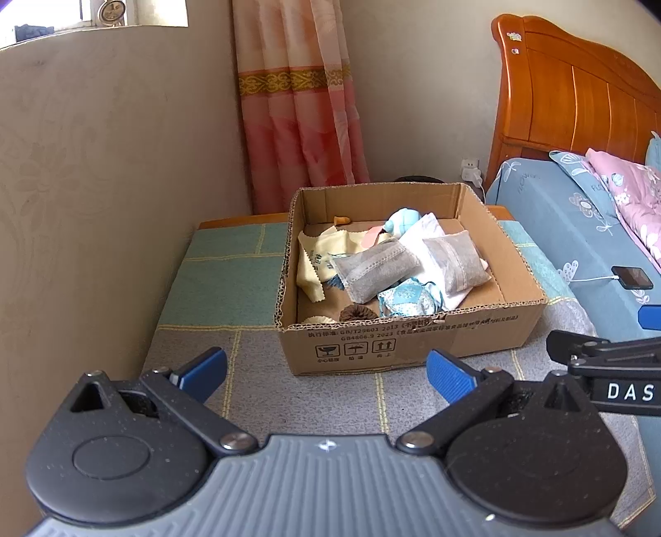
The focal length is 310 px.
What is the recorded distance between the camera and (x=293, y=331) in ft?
0.77

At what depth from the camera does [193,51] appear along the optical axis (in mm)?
414

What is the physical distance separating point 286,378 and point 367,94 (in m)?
1.10

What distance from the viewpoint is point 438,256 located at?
0.34 m

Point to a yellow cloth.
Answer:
[314, 264]

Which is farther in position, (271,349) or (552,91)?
(552,91)

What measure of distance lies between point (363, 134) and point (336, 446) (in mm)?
1241

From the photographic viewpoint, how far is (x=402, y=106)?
1.05 meters

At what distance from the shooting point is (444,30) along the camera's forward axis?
822 millimetres

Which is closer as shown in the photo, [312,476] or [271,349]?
[312,476]

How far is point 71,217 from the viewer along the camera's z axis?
0.21 m

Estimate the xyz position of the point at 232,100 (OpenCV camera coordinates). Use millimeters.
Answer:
(-240, -452, 665)

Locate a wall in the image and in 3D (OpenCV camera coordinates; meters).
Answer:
(103,207), at (-0.237, -0.075, 0.258)

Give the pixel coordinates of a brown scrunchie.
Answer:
[357,314]

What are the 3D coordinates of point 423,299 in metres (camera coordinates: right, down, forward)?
(0.096, 0.022, 0.298)

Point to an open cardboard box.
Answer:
[413, 343]

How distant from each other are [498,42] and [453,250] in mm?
1094

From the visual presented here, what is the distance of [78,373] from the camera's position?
0.21 m

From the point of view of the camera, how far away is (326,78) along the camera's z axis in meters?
0.68

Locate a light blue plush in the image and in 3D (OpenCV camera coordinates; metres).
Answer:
[403,219], at (0.096, -0.074, 0.377)

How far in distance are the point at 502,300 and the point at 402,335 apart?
0.521 ft

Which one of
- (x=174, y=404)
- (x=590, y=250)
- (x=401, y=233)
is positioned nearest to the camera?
(x=174, y=404)
